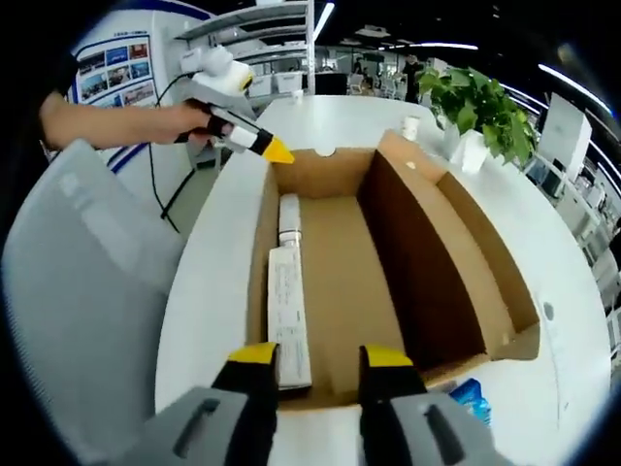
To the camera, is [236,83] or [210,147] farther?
[210,147]

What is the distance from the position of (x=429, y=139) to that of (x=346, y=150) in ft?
1.777

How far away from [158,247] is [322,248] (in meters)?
0.237

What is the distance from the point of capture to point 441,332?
0.143 m

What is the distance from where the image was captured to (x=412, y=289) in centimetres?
19.5

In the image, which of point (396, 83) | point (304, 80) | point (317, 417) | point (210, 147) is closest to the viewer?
point (317, 417)

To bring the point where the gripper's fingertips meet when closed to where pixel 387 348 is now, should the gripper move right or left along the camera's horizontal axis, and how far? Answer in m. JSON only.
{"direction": "right", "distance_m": 0.056}

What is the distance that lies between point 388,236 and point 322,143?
36.5 centimetres

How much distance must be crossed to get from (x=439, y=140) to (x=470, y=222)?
1.790ft

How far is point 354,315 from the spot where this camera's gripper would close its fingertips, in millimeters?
78

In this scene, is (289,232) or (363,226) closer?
(289,232)

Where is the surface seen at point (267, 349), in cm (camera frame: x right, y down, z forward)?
(-2.8, 5.5, 10.0)

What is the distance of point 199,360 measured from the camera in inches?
6.56

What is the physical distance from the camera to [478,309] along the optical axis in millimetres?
110

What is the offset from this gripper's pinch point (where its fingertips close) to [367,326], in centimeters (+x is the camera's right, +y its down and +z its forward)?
(3.7, 2.2, 6.5)

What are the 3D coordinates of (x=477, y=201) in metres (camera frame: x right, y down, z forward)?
(0.352, -0.108, 0.345)

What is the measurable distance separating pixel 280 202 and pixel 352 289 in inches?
6.09

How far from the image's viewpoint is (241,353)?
0.093 metres

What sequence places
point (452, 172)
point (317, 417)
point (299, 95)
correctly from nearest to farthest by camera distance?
1. point (317, 417)
2. point (452, 172)
3. point (299, 95)

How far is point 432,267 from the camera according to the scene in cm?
16.4

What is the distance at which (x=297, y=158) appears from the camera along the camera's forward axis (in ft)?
0.877

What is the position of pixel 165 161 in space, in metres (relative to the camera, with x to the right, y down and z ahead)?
(-1.468, -0.844, 1.408)

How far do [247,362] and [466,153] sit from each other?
62.5 cm

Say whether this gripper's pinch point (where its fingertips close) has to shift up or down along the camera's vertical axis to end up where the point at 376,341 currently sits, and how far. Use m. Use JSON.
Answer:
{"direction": "down", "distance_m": 0.035}

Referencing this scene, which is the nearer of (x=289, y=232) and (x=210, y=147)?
(x=289, y=232)

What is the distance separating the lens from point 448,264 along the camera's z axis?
0.142 m

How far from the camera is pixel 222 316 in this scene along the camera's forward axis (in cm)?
20.2
